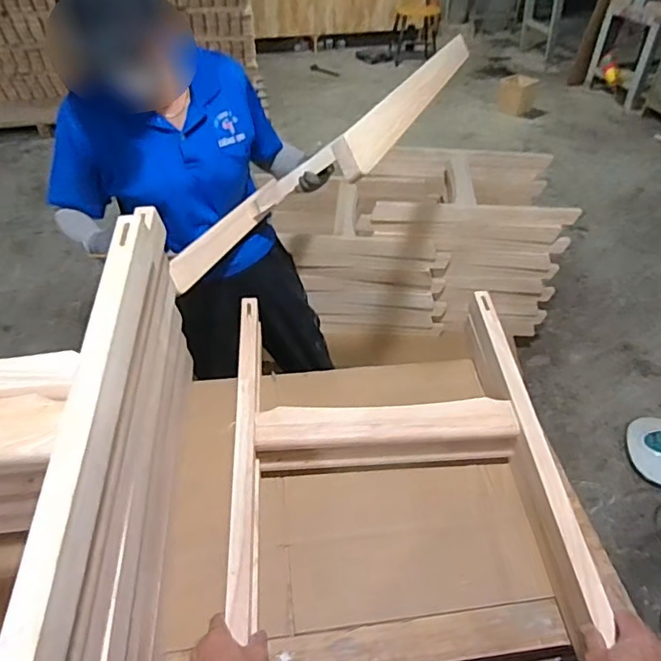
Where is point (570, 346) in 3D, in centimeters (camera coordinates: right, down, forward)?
(105.6, 8.0, 230.4)

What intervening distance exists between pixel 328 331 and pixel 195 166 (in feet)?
3.959

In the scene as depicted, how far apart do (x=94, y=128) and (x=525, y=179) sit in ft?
6.027

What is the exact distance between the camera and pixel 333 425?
878 millimetres

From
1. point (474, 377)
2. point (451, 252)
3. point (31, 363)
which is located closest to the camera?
point (31, 363)

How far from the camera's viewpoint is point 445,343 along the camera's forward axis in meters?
2.305

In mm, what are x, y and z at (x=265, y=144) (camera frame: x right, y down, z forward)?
(-149, -433, 1349)

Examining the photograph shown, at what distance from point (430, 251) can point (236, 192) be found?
95.2 centimetres

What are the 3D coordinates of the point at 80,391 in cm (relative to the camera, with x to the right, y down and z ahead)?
(-25.7, 6.7, 56.5)

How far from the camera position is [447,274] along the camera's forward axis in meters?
2.098

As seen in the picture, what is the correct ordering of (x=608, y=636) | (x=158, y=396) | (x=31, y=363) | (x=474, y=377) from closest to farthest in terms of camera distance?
(x=608, y=636), (x=31, y=363), (x=158, y=396), (x=474, y=377)

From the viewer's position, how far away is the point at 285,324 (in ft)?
4.893

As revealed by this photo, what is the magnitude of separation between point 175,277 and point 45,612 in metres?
0.820

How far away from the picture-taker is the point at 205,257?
1.233 m

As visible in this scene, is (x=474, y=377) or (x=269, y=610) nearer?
(x=269, y=610)

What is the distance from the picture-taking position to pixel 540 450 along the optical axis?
83.4 cm

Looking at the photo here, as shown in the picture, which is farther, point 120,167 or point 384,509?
point 120,167

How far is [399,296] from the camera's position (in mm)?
2224

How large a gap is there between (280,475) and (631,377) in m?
1.852

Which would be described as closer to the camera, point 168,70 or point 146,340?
point 146,340

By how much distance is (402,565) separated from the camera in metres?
0.809

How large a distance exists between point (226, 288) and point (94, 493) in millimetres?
828

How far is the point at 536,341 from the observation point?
247.8 centimetres
